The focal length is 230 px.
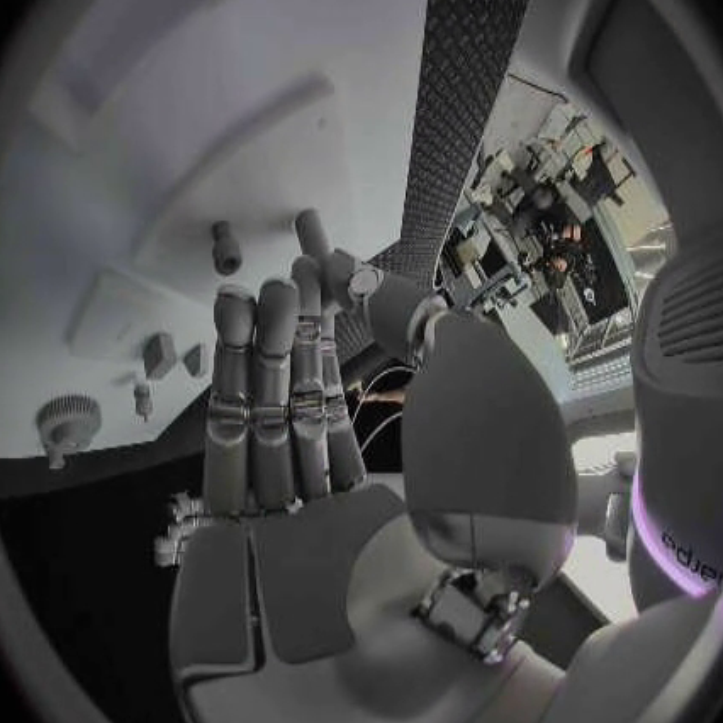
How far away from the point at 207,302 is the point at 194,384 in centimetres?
11.7

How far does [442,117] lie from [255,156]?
0.123 metres

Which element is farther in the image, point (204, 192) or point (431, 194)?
point (431, 194)

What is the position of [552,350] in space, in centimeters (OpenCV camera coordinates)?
(263.4, -11.0, 247.2)

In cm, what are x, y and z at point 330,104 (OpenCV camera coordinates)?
(-1.5, -9.2, 7.6)

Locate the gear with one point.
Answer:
(70, 426)

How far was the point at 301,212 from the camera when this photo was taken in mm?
121

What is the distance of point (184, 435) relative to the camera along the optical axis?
0.306 meters

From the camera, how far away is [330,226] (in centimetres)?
15.0

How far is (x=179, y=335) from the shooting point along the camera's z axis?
0.437ft

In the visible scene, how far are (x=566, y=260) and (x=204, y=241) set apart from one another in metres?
2.887

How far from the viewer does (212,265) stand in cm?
11.2

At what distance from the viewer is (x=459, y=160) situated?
162mm

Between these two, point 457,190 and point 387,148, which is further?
point 457,190

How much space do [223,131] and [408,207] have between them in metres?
0.169

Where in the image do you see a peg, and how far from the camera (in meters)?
(224, 250), 0.087 meters

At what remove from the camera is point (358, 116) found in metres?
0.088

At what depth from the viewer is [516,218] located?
1.740 metres

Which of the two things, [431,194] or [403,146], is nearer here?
[403,146]
